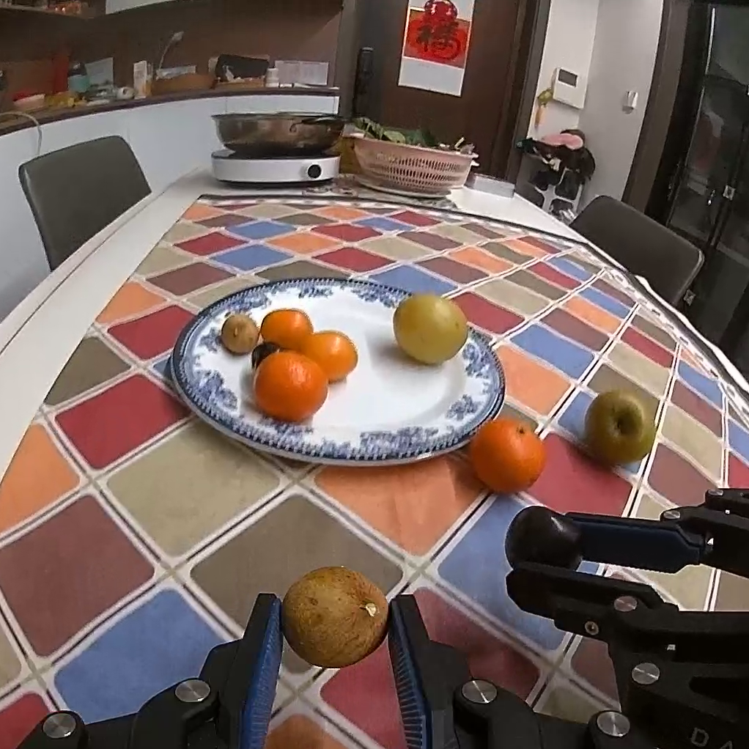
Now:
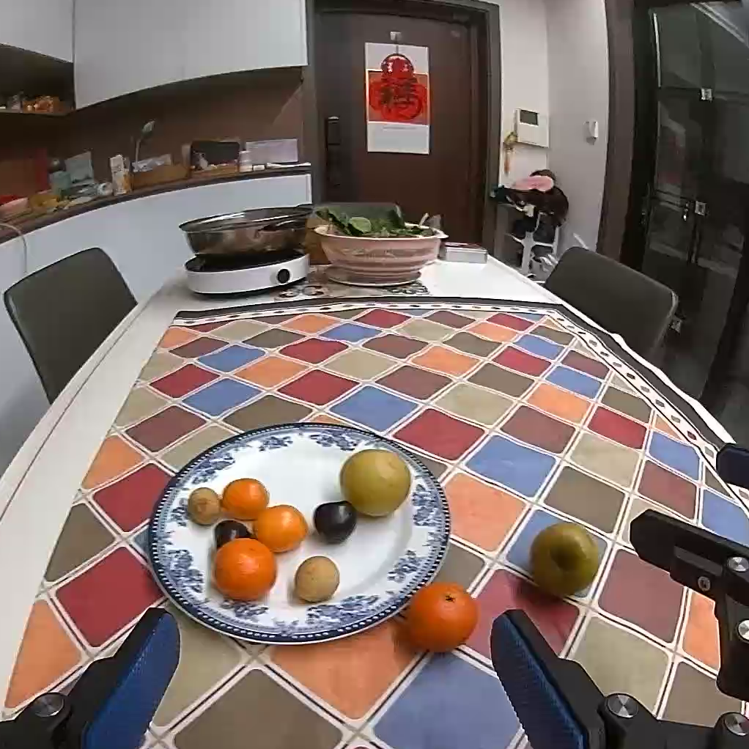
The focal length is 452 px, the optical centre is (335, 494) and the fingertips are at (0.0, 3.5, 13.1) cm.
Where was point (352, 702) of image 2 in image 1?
[412, 537]
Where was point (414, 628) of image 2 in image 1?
[478, 463]
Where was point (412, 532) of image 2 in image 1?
[465, 381]
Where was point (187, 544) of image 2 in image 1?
[218, 368]
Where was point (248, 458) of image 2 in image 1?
[285, 301]
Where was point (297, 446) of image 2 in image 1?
[338, 298]
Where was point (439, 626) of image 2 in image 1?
[510, 458]
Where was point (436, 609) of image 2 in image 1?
[506, 440]
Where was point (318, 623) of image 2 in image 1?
[374, 446]
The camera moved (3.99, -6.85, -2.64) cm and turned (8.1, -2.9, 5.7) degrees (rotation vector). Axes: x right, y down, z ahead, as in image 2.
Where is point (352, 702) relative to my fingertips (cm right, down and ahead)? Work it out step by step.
Same point in image 1: (412, 537)
Lens distortion: too large to triangulate
Depth ≈ 22.6 cm
Right of the camera ≈ 1.0 cm
Down from the camera ≈ 11.3 cm
From the fingertips = (right, down, depth) - fingertips = (1.0, 11.3, 22.6) - (0.0, 3.5, 13.1) = (1.0, 7.8, 9.5) cm
Between the fingers? no
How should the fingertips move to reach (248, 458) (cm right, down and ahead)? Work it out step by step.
Same point in image 1: (285, 301)
Lens distortion: too large to triangulate
Depth ≈ 37.6 cm
Right of the camera ≈ -7.4 cm
Down from the camera ≈ -3.0 cm
From the fingertips = (right, down, depth) - fingertips = (-7.4, -3.0, 37.6) - (0.0, 3.5, 13.1) = (-7.4, -6.5, 24.5) cm
Between the fingers? no
